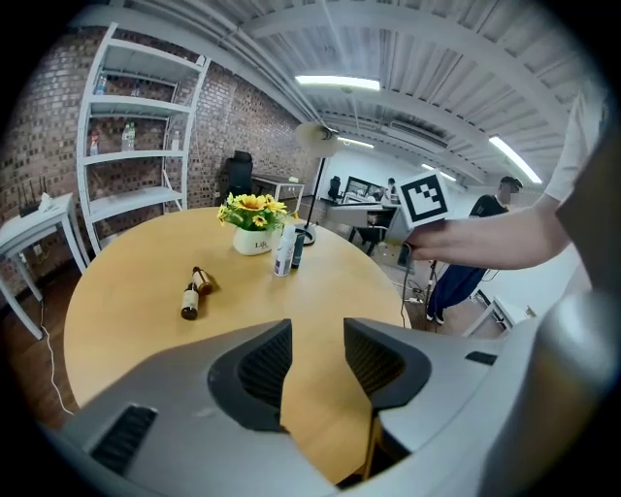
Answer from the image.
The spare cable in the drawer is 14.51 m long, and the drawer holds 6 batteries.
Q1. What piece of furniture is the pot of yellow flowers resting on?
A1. The pot of yellow flowers is on the round wooden table.

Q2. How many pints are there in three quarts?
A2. Six pints

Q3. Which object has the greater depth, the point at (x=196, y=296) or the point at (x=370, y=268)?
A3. The point at (x=370, y=268)

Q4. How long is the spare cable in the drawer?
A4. The spare cable is 14.51 m long.

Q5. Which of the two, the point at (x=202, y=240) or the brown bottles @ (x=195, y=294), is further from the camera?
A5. The point at (x=202, y=240)

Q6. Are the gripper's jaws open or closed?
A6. The gripper's jaws are open.

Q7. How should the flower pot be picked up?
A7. Grip the pot, not the flowers, and keep it upright.

